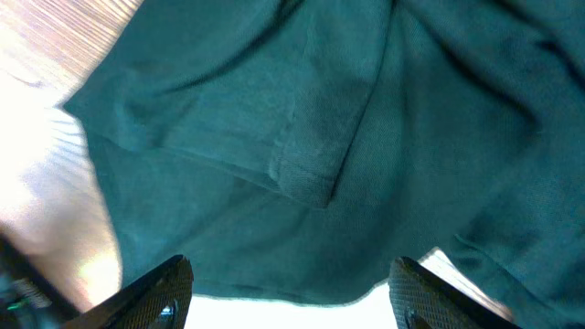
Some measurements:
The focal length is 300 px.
Input: Which way, up or down in the wrist camera picture, should the jaws move so they point straight at the cloth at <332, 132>?
Output: up
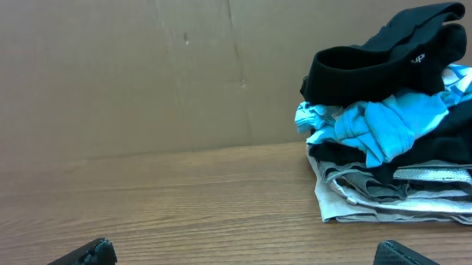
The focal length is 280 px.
Input: Which way, up or down in the wrist camera picture, should the jaws move so they point straight at the cloth at <358, 73>?
Output: up
